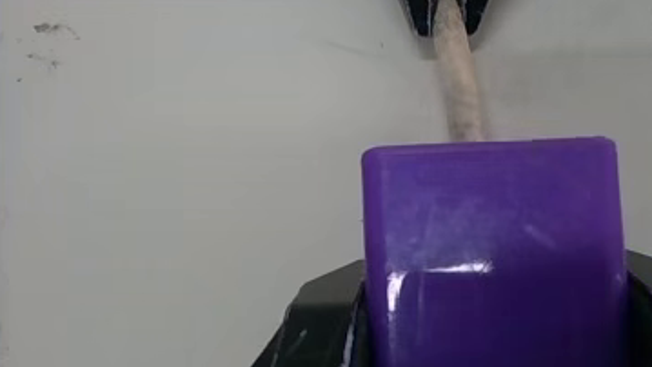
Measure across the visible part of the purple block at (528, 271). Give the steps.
Real span ≈ 2.8 cm
Edges: (367, 278), (623, 267)
Span in pixels = √((623 − 367)² + (278 − 267)²) = 256 px
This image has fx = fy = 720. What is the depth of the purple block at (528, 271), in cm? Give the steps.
Distance from the camera = focal length × real span ÷ span in pixels = 720 × 2.8 ÷ 256 = 7.9 cm
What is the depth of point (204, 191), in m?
0.108
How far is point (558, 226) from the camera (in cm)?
7.9
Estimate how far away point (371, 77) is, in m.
0.111
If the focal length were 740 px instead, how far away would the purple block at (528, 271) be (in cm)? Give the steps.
Distance from the camera = focal length × real span ÷ span in pixels = 740 × 2.8 ÷ 256 = 8.1 cm
